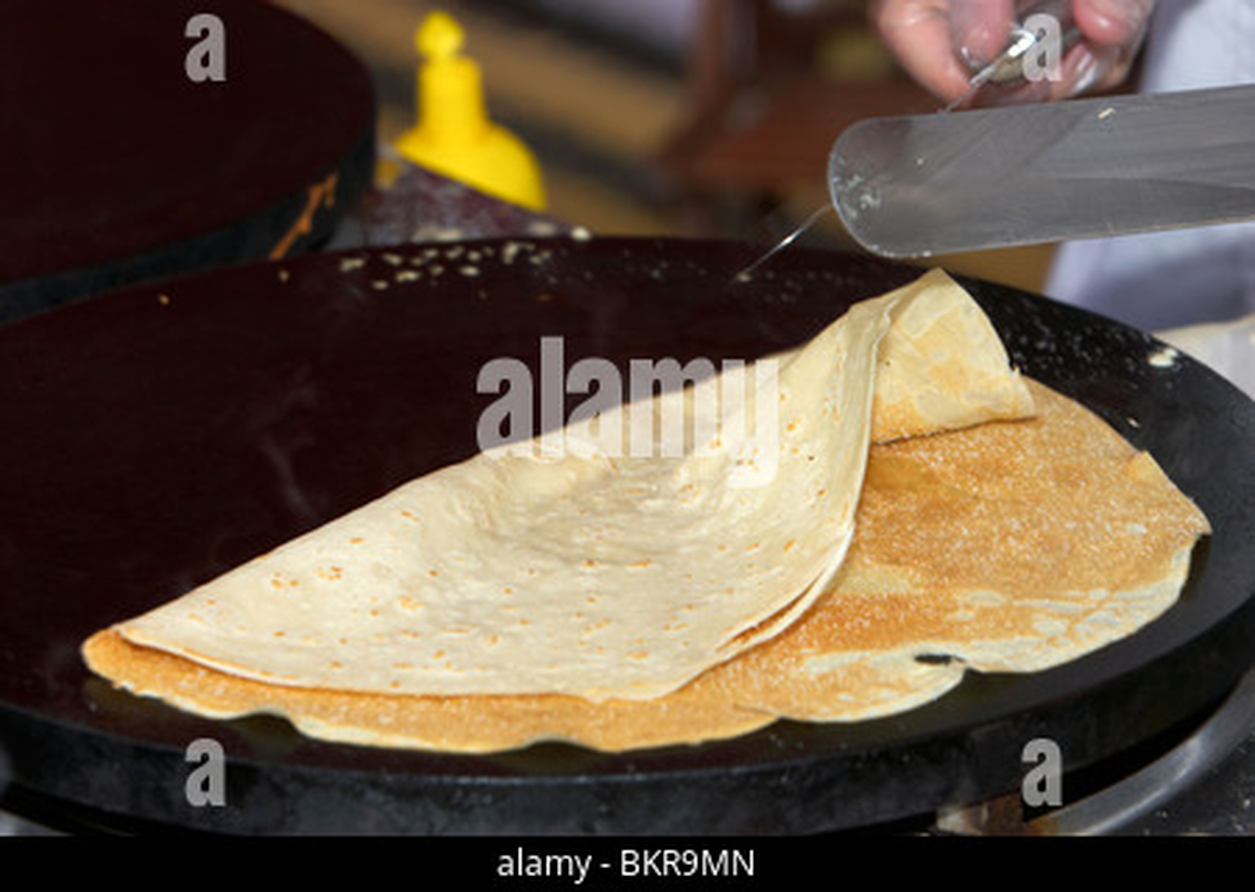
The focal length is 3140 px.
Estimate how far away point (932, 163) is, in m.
1.084
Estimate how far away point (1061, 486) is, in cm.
108.1
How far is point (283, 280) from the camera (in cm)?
120.1
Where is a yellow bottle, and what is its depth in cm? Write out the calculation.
Position in the image: (464, 124)
Endpoints: (416, 32), (536, 210)
Apparent size = sqrt((536 - 416)^2 + (210 - 32)^2) = 215 px
Real size: about 10.1 cm
Distance = focal length * real size / apparent size = 3140 * 10.1 / 215 = 147.5 cm
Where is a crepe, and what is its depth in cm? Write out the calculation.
Position in the image: (704, 567)
Endpoints: (93, 667), (1164, 483)
Apparent size = sqrt((1164 - 93)^2 + (667 - 483)^2) = 1087 px
Real size: about 35.4 cm
Distance = focal length * real size / apparent size = 3140 * 35.4 / 1087 = 102.3 cm
